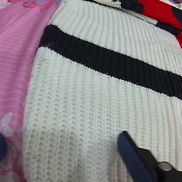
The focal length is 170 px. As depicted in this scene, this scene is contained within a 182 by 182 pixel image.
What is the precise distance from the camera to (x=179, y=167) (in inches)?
4.94

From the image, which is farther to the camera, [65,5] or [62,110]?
[65,5]

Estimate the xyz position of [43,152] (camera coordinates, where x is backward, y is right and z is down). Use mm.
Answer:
(-104, -31, 42)

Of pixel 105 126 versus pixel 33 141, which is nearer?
pixel 33 141

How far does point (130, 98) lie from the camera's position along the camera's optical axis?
0.516 feet

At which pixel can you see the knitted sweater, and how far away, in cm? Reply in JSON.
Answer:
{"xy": [114, 107], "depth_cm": 14.6}

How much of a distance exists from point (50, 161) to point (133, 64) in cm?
14.0

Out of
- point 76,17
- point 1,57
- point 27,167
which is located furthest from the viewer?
point 76,17

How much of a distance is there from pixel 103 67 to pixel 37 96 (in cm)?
7.8

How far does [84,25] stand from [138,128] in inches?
5.70

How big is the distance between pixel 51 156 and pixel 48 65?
83 millimetres

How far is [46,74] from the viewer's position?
141 mm

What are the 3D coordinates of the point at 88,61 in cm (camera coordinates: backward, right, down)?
(-17.0, -0.3, -3.0)

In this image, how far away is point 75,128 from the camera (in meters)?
0.124

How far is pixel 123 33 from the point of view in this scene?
0.749 feet

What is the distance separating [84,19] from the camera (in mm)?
218

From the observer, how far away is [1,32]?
0.175m

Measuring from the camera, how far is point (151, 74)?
19.0cm
